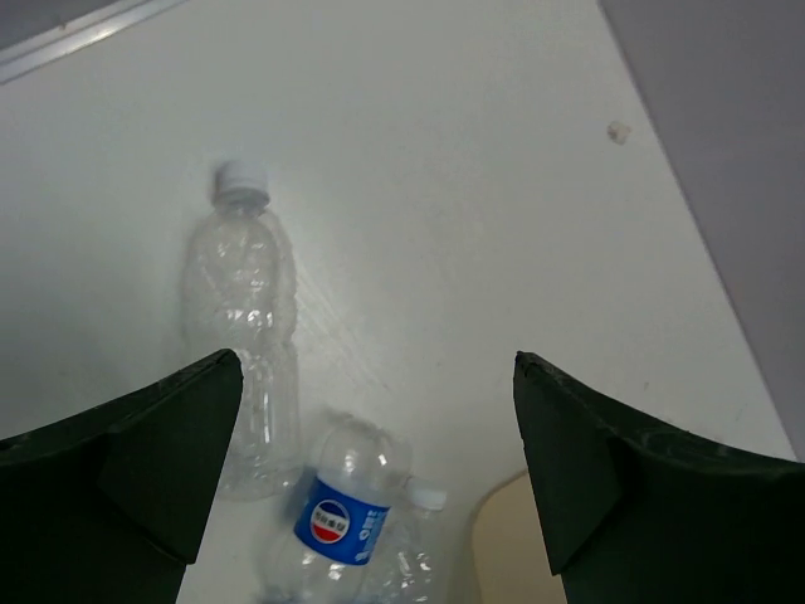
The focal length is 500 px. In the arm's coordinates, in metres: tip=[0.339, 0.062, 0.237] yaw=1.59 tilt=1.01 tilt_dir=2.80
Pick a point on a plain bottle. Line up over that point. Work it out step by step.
Plain bottle: at (245, 340)
Spot straight below the gripper: (236, 339)
Error right in the picture ≈ 0.007 m
Error up in the picture ≈ 0.000 m
Picture right, in the arm's axes = (cos(yaw), sin(yaw)) = (cos(1.59), sin(1.59)) = (-0.019, 1.000)
Picture up, in the arm's axes = (-sin(yaw), cos(yaw)) = (-1.000, -0.019)
Move = error right × picture right + error up × picture up = 0.007 × (-0.019, 1.000) + 0.000 × (-1.000, -0.019) = (0.000, 0.007) m
New position = tip + move = (0.339, 0.062) + (0.000, 0.007) = (0.339, 0.069) m
Distance to move = √(0.000² + 0.007²) = 0.007 m
Already lined up (within 0.02 m)? 0.007 < 0.02, so yes
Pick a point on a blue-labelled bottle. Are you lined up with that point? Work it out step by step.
Blue-labelled bottle: at (342, 516)
Spot straight below the gripper: (236, 339)
Error right in the picture ≈ 0.058 m
Error up in the picture ≈ -0.114 m
Picture right, in the arm's axes = (cos(yaw), sin(yaw)) = (cos(1.59), sin(1.59)) = (-0.019, 1.000)
Picture up, in the arm's axes = (-sin(yaw), cos(yaw)) = (-1.000, -0.019)
Move = error right × picture right + error up × picture up = 0.058 × (-0.019, 1.000) + (-0.114) × (-1.000, -0.019) = (0.113, 0.060) m
New position = tip + move = (0.339, 0.062) + (0.113, 0.060) = (0.452, 0.122) m
Distance to move = √(0.113² + 0.060²) = 0.128 m
Lined up (within 0.02 m)? 0.128 ≥ 0.02, so no
